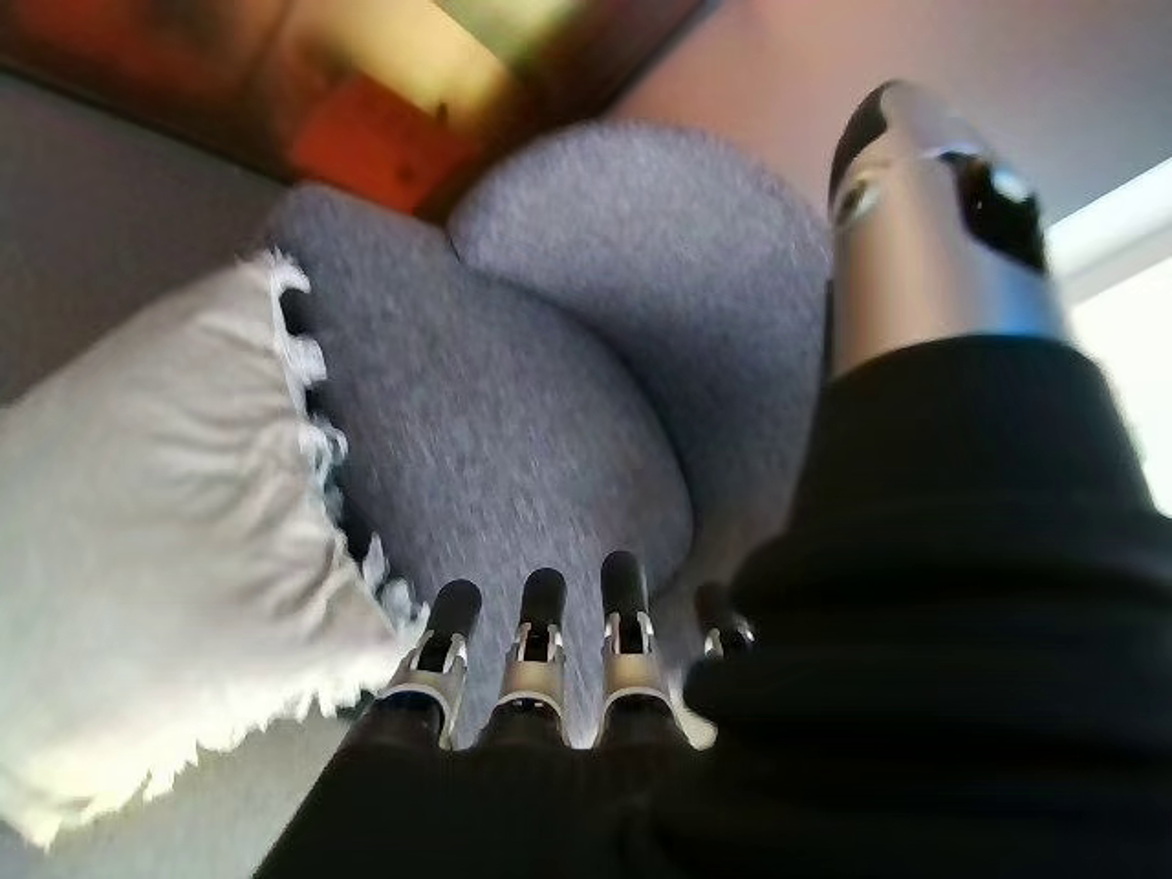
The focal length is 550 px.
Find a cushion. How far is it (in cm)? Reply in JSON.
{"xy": [185, 599], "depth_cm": 37.2}
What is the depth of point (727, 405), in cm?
85.5
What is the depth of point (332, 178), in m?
1.100
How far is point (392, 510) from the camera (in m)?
0.462
